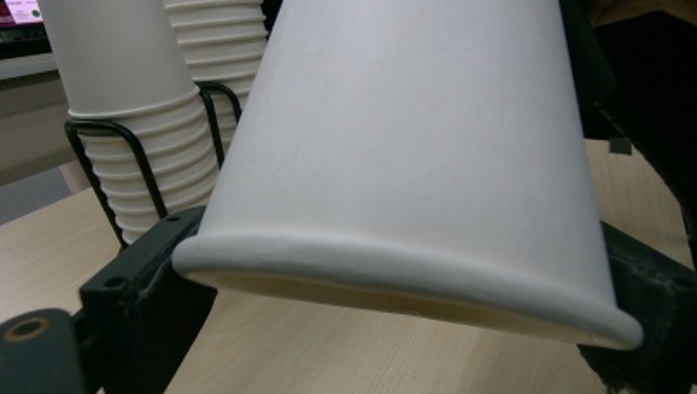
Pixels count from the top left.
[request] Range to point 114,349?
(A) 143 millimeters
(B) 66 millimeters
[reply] B
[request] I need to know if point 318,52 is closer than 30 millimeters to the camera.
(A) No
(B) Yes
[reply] A
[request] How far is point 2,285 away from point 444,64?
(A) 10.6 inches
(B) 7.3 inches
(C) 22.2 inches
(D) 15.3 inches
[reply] D
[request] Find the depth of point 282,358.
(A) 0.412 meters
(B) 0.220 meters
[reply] B
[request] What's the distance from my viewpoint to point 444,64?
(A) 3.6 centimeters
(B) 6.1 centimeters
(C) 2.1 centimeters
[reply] B
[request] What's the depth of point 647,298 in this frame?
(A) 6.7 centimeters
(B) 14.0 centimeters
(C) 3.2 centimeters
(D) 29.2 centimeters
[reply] A
